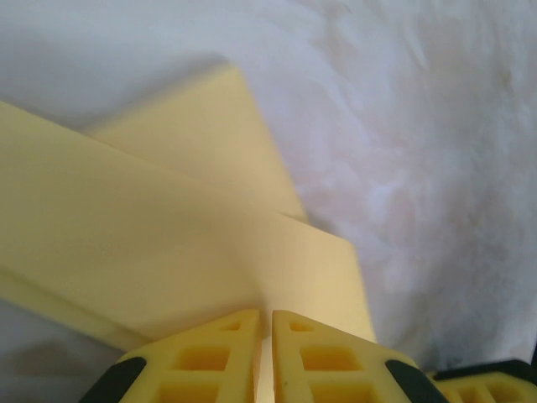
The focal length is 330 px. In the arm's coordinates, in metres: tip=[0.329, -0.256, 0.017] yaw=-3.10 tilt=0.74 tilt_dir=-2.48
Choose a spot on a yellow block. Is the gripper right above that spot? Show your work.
Yellow block: at (202, 130)
Going straight down, the gripper lands at: (265, 324)
Gap right in the image ≈ -0.018 m
Gap up in the image ≈ 0.053 m
Image right, in the arm's axes = (cos(yaw), sin(yaw)) = (cos(-3.10), sin(-3.10)) = (-0.999, -0.042)
Image up, in the arm's axes = (-sin(yaw), cos(yaw)) = (0.042, -0.999)
Move = gap right × image right + gap up × image up = -0.018 × (-0.999, -0.042) + 0.053 × (0.042, -0.999) = (0.020, -0.052) m
Goal = tip + move = (0.329, -0.256) + (0.020, -0.052) = (0.349, -0.308) m
Distance to move = √(0.020² + (-0.052)²) = 0.056 m
Lined up (within 0.02 m)? 0.056 ≥ 0.02, so no
